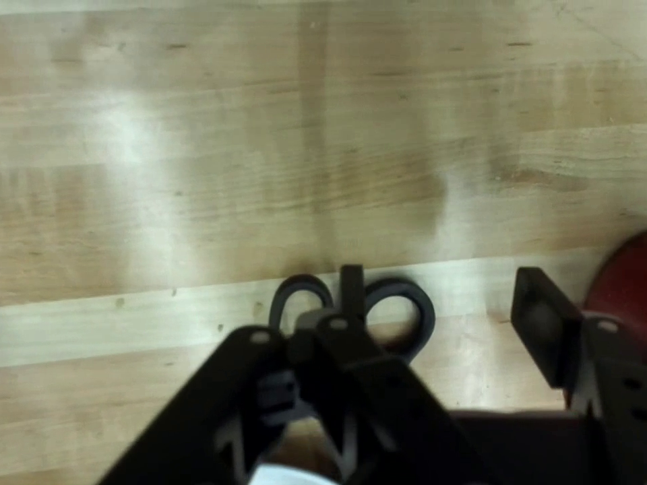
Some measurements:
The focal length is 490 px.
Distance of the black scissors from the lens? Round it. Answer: 21 cm
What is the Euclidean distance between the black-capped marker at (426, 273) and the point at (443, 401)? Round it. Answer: not in this picture
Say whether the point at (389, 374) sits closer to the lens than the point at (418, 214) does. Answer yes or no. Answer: yes
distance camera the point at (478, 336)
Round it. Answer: 23 cm
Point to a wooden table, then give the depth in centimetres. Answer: (204, 188), 20 cm
